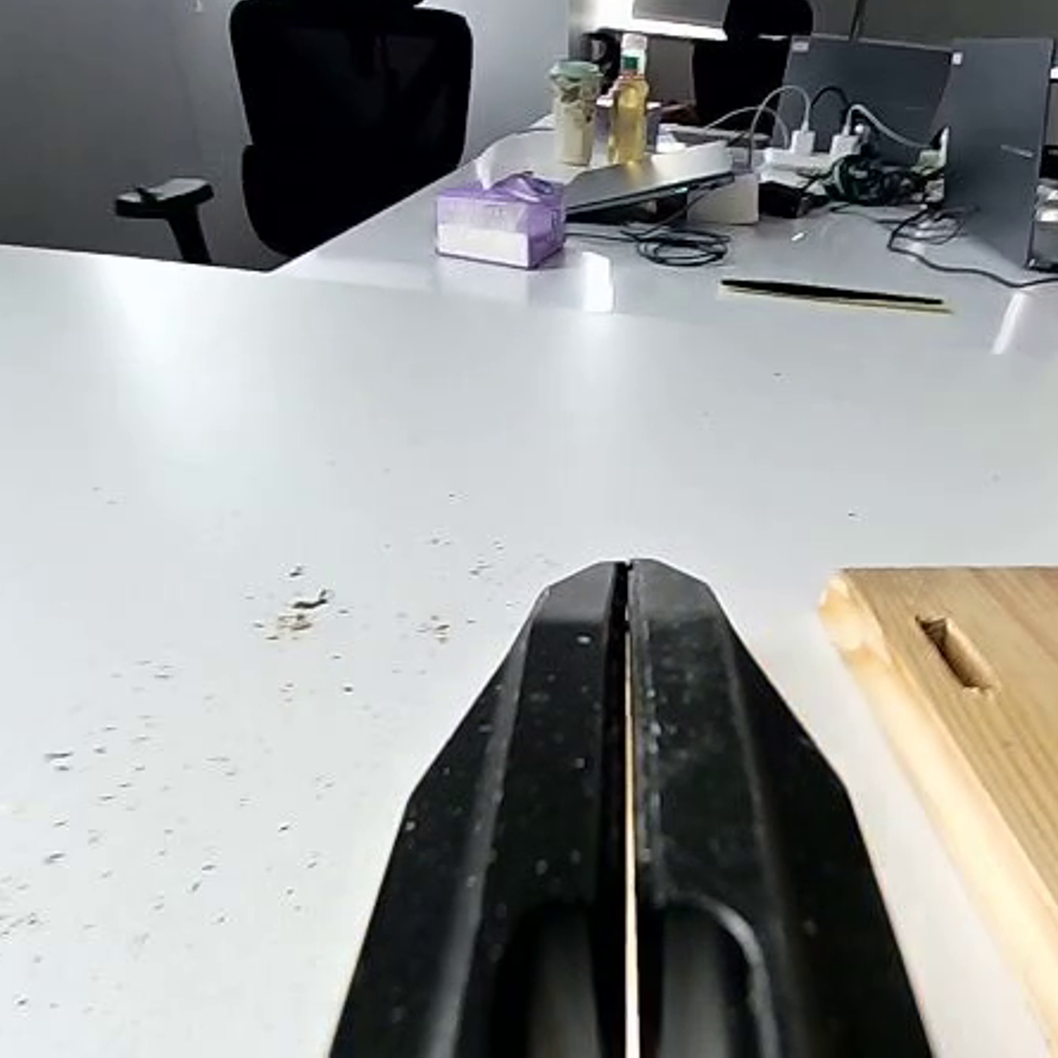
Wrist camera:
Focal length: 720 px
Let me know the length of the purple tissue box located at column 512, row 224.
1) 3cm
2) 6cm
3) 12cm
3
Say the depth of the purple tissue box located at column 512, row 224.
1) 41cm
2) 68cm
3) 25cm
4) 16cm
2
